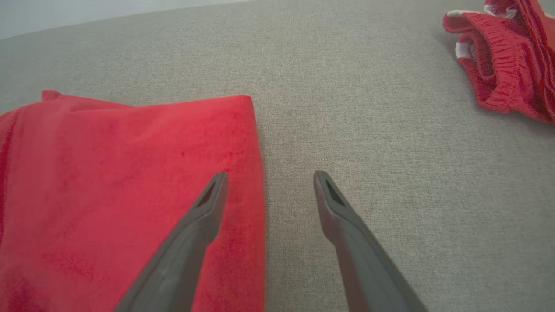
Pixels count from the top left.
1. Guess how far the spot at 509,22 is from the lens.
18.3 cm
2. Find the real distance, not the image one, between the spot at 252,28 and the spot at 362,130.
20.1 cm
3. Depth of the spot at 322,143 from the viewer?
18.0 cm
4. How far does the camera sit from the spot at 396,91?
20.3 cm
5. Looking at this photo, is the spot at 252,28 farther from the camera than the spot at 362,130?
yes
